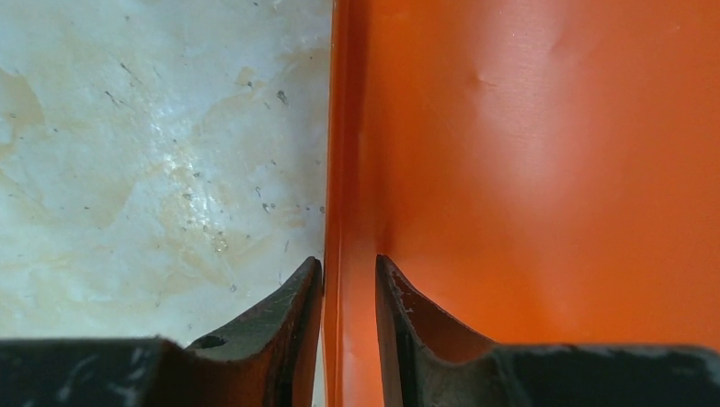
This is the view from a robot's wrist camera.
Estimate depth: pixel column 25, row 295. In cm, please. Round it. Tell me briefly.
About 17 cm from the camera.

Next, the distance between pixel column 351, row 86 and pixel column 42, row 11. In cm, please. Round it. Tell me briefly.
About 9 cm, straight-line.

How far does the camera sit from pixel column 351, row 86 (cm)? Round it. Tell me briefly.
13 cm from the camera.

i need the depth for pixel column 531, row 76
In cm, please. Round it. Tell me briefly.
12 cm, roughly.

How far from the camera would you say pixel column 363, row 56 is (cm)? Round it. Tell me briefly.
Close to 12 cm.

Depth to pixel column 42, row 11, please. In cm, please. Round it. Tell me briefly.
12 cm, roughly.

